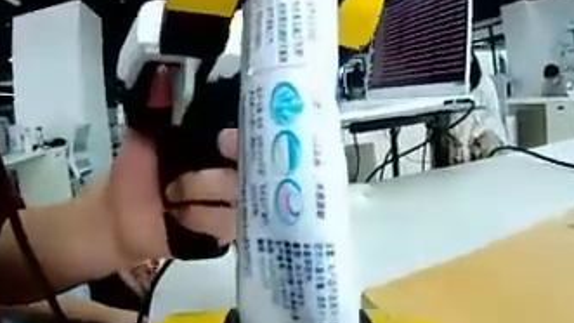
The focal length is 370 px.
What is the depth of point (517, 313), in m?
0.138
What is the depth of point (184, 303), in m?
0.245
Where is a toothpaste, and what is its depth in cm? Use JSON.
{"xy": [297, 289], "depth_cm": 8.7}
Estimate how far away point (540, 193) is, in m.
0.383
